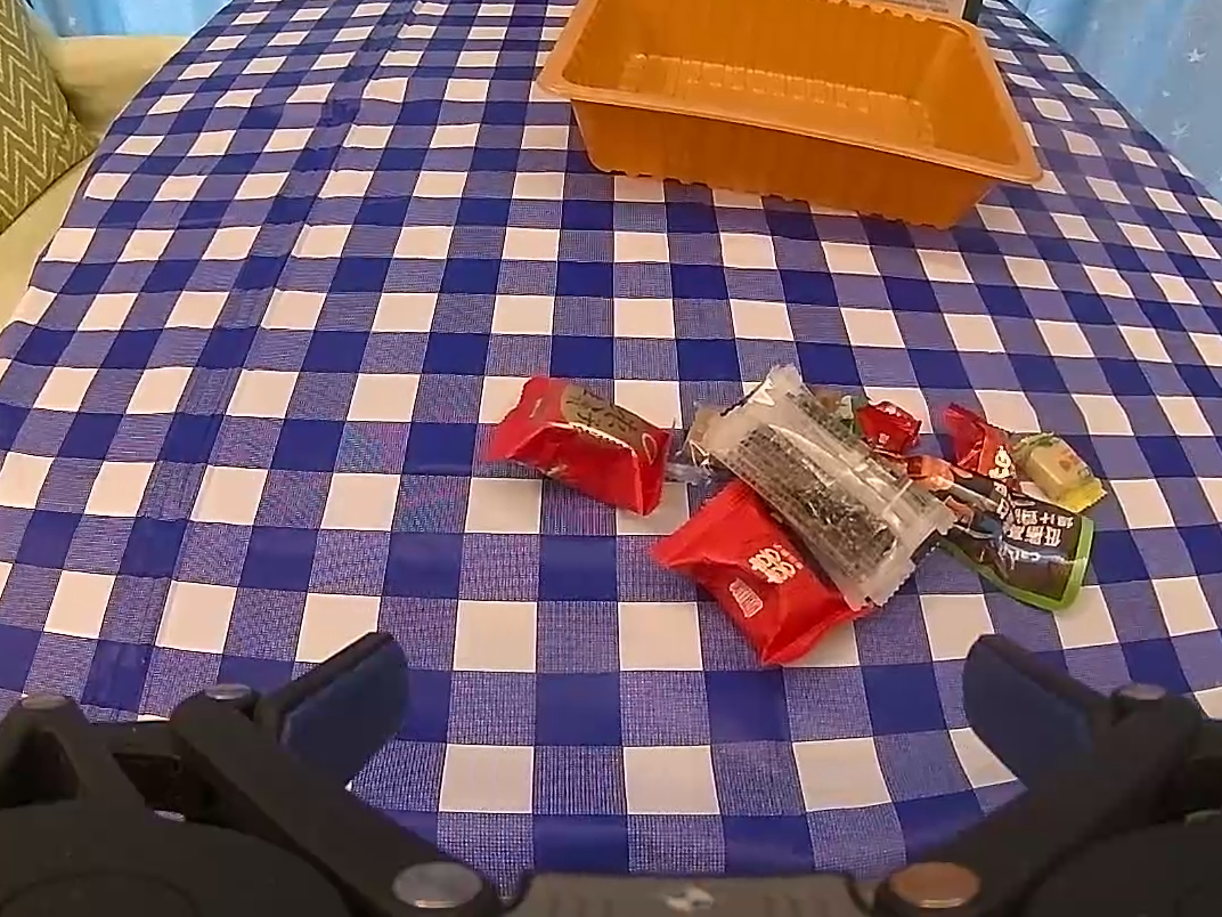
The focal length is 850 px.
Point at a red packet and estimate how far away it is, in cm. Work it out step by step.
Position in the image: (580, 444)
Endpoints: (509, 411), (667, 473)
Apparent size = √((667 - 509)² + (473 - 411)²) = 170 px
Actual size ≈ 6.4 cm
Depth = focal length × actual size / apparent size = 850 × 6.4 / 170 = 32.0 cm
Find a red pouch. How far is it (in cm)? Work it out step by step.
Position in the image: (768, 586)
Endpoints: (692, 514), (812, 648)
Apparent size = √((812 - 692)² + (648 - 514)²) = 180 px
Actual size ≈ 6.3 cm
Depth = focal length × actual size / apparent size = 850 × 6.3 / 180 = 29.8 cm
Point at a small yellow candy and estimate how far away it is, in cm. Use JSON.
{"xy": [1059, 469], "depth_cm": 34.4}
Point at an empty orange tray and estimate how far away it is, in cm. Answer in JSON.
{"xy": [791, 153], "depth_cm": 43.2}
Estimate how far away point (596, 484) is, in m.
0.314
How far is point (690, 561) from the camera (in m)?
0.285
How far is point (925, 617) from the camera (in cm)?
30.3
